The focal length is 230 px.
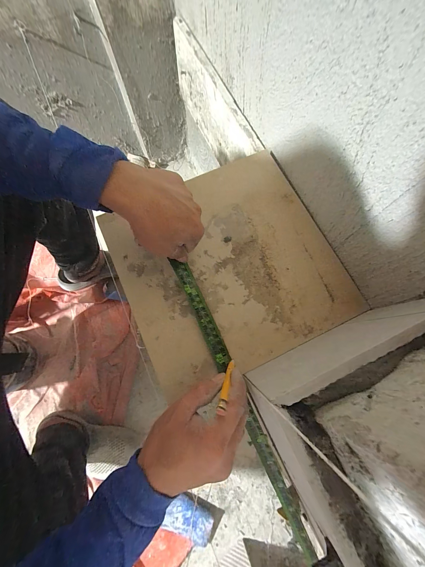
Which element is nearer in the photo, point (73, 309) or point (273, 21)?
point (273, 21)

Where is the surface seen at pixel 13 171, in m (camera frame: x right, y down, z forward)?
(-0.190, -0.107, 0.216)

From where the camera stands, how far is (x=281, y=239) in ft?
1.10

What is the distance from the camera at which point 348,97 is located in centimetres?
22.5

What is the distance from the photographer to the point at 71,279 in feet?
2.09

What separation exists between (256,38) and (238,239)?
0.28m

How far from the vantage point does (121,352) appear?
0.66 m

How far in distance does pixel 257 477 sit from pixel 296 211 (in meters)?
0.66

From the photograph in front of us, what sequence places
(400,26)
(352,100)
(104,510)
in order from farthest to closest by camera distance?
(352,100), (104,510), (400,26)

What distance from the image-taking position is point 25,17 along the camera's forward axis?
17.75 inches

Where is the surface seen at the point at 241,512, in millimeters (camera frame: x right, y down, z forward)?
(72, 573, 566)

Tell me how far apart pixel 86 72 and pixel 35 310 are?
66.0cm

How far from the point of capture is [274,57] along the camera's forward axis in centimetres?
29.8

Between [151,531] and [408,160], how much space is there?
399 mm

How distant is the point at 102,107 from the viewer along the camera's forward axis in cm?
64.3

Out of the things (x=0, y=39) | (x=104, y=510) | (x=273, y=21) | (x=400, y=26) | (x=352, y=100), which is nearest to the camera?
(x=400, y=26)

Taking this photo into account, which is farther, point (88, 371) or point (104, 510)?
point (88, 371)

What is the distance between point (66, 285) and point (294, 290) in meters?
0.65

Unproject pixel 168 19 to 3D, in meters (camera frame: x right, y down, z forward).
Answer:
(-0.095, -0.571, 0.488)

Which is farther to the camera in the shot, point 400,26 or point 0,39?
point 0,39

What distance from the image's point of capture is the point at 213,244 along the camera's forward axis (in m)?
0.33

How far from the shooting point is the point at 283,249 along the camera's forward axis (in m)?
0.33

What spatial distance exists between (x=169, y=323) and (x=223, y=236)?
0.486 feet
